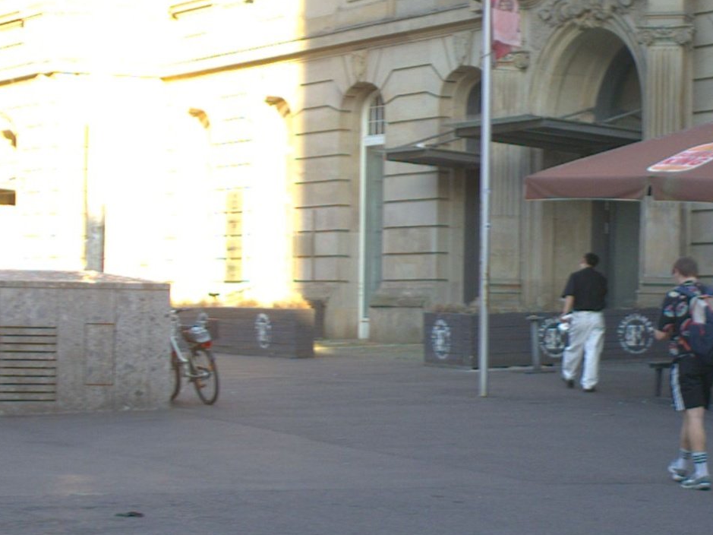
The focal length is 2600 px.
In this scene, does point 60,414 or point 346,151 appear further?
point 346,151

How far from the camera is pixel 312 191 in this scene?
168ft

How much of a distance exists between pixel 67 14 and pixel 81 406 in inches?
1181

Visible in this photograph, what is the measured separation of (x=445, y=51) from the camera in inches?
1784

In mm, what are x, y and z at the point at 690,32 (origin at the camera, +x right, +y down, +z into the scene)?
(4674, -3270, 36436)

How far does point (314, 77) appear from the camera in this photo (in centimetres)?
5000

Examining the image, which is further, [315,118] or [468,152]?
[315,118]

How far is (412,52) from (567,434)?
23.1 meters

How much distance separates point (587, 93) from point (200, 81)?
650 inches

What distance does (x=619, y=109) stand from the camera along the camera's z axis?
132ft

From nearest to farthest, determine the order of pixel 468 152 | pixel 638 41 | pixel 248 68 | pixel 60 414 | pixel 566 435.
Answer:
pixel 566 435
pixel 60 414
pixel 638 41
pixel 468 152
pixel 248 68

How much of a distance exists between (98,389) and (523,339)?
9.74 metres

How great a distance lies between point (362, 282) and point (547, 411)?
2190 cm

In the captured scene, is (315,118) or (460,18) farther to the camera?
(315,118)

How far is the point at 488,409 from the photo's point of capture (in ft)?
87.2

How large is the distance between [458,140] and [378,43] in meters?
5.20

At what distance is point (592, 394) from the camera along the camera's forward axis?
2865cm

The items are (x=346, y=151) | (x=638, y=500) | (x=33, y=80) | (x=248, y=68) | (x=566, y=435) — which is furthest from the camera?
(x=33, y=80)

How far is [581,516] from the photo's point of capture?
17.1 m

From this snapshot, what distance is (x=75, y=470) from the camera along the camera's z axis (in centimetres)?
1936

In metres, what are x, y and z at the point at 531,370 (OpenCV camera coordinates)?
(2.23, 1.31, 33.18)

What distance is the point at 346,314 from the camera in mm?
47874

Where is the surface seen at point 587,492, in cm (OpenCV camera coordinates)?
(167, 161, 1882)
